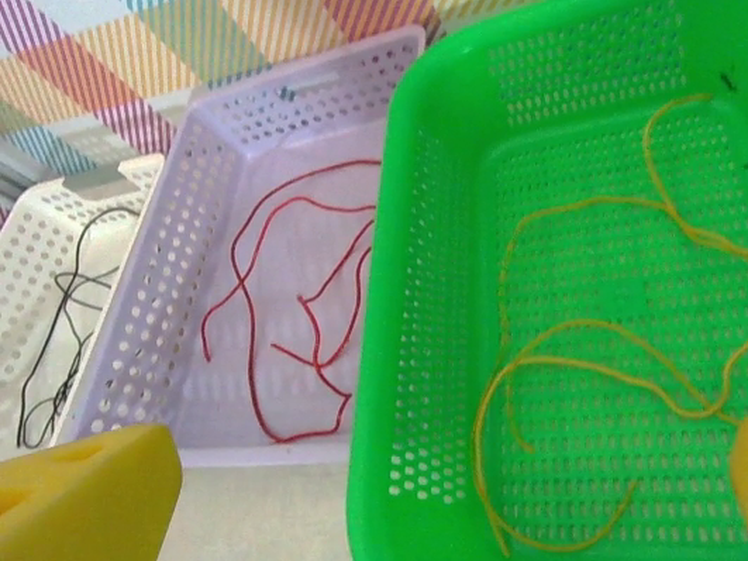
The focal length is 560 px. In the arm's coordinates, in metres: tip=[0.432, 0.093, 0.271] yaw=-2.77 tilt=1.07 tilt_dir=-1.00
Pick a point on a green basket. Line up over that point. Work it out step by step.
Green basket: pixel (423, 324)
Spot straight below the gripper: (620, 550)
Error right in the picture ≈ -0.089 m
Error up in the picture ≈ 0.118 m
Picture right, in the arm's axes = (cos(yaw), sin(yaw)) = (cos(-2.77), sin(-2.77)) = (-0.932, -0.363)
Picture up, in the arm's axes = (-sin(yaw), cos(yaw)) = (0.363, -0.932)
Move = error right × picture right + error up × picture up = -0.089 × (-0.932, -0.363) + 0.118 × (0.363, -0.932) = (0.126, -0.078) m
Goal = tip + move = (0.432, 0.093) + (0.126, -0.078) = (0.558, 0.015) m
Distance to move = √(0.126² + (-0.078)²) = 0.148 m
Lined up to begin with (within 0.02 m)? 0.148 ≥ 0.02, so no
